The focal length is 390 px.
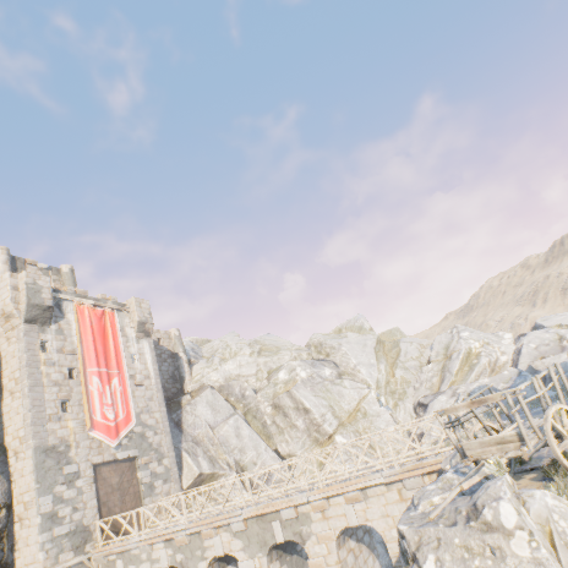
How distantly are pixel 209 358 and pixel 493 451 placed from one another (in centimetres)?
3227

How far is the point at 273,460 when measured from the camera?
29.3 m

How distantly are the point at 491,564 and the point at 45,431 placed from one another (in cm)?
2101

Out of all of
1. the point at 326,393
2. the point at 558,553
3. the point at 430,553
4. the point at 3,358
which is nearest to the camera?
the point at 558,553

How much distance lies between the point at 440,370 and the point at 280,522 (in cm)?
2299

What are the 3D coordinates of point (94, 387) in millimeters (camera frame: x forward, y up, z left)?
(22420, -6159, 10920)

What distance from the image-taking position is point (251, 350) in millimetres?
37610

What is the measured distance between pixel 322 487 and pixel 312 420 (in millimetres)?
17979

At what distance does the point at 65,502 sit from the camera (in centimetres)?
1838

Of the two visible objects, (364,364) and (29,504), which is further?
(364,364)

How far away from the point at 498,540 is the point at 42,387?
21.8m

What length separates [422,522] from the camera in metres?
5.66

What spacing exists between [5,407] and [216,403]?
593 inches

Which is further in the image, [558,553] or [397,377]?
[397,377]

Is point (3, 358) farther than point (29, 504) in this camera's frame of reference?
Yes

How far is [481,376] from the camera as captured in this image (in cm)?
2996

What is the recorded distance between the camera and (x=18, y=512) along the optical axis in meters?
17.8

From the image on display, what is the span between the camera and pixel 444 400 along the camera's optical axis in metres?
29.1

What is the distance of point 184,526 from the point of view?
16073 mm

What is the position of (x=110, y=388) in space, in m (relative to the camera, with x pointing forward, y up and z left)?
(23.35, -6.49, 10.42)

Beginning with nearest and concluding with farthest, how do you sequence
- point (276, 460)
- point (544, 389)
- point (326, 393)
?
point (544, 389)
point (276, 460)
point (326, 393)

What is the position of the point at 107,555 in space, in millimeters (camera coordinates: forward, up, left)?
(17957, -13065, 8433)

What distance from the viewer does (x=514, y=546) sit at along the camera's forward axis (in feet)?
13.6
